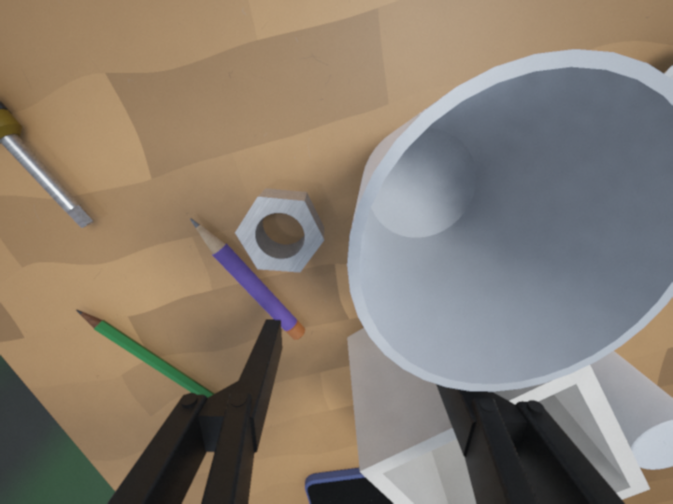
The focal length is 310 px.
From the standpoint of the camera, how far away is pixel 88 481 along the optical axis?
54.5 cm

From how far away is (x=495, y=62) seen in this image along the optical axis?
146mm

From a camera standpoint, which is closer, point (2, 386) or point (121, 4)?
point (121, 4)

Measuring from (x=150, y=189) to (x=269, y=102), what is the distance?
0.259 ft

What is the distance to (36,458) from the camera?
475 millimetres

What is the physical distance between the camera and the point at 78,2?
0.13 meters

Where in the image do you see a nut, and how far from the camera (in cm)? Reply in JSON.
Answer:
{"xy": [274, 250], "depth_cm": 16.8}

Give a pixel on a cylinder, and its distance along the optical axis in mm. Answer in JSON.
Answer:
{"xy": [638, 411], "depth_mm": 154}

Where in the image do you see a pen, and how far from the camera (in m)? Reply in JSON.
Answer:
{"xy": [250, 282], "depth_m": 0.177}

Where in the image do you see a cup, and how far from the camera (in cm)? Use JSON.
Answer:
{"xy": [519, 222], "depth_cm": 13.5}

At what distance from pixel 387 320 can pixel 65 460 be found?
2.318 ft

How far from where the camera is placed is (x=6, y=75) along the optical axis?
0.14 m

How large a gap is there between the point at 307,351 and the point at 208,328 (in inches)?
2.59

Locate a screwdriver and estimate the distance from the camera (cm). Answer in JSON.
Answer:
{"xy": [36, 169], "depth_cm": 14.8}

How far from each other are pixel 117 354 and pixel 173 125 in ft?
0.51

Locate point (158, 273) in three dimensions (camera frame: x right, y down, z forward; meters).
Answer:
(-0.106, 0.012, 0.184)

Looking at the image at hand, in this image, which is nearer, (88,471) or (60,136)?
(60,136)

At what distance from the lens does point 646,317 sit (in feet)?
0.29

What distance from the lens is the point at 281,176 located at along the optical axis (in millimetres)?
164

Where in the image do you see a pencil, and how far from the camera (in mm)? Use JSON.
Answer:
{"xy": [145, 355], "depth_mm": 200}

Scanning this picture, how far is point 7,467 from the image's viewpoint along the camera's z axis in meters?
0.44

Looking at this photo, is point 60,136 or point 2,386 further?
point 2,386

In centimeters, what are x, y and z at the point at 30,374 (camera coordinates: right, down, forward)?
(-20.8, 8.4, 21.1)
